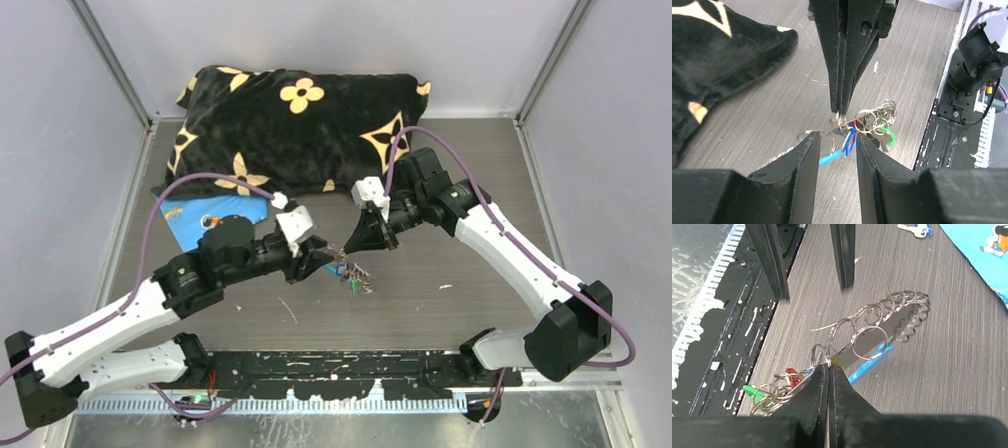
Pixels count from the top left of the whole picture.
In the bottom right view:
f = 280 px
Question: side-to-side offset of the blue-headed key seen at <917, 227> from fingertips
Use mm. Count right as positive.
Answer: 149

Question: Q: how far are the fingertips from the blue cartoon-print cloth seen at <1005, 245>, in mm?
Answer: 447

Question: Estimate how far from the lens the blue-headed key seen at <917, 227> is. Use mm.
Answer: 475

